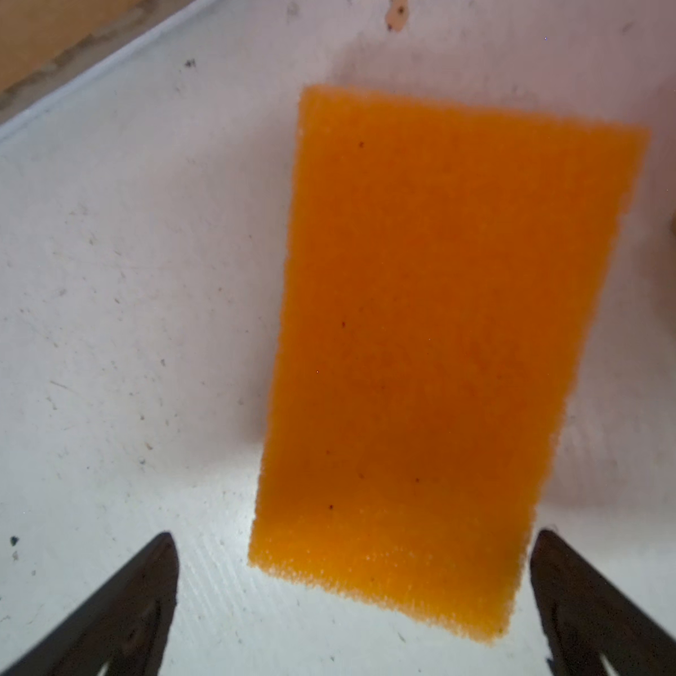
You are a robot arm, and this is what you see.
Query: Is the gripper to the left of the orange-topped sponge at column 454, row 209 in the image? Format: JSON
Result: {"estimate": true}
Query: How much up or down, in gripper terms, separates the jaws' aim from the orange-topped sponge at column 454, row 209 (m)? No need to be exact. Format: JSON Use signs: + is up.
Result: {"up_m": 0.07}
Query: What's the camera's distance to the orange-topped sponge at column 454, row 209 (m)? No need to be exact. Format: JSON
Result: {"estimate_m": 0.08}
